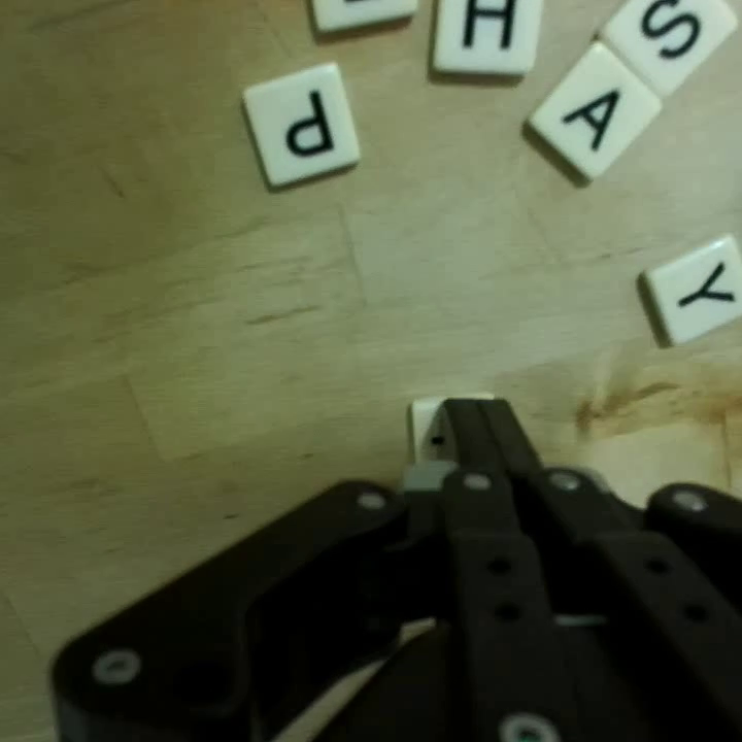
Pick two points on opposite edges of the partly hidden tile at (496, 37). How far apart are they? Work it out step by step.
Actual span ≈ 1.9 cm
Endpoints: (435, 37), (538, 37)
Apparent span = 538 - 435 = 103 px
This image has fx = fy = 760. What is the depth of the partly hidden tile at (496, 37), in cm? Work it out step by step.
Distance = focal length × actual span / apparent span = 760 × 1.9 / 103 = 14.0 cm
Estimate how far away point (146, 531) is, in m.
0.18
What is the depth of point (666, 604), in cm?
9.0
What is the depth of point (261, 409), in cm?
17.3
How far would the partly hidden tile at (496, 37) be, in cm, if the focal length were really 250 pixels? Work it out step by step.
Distance = focal length × actual span / apparent span = 250 × 1.9 / 103 = 4.6 cm
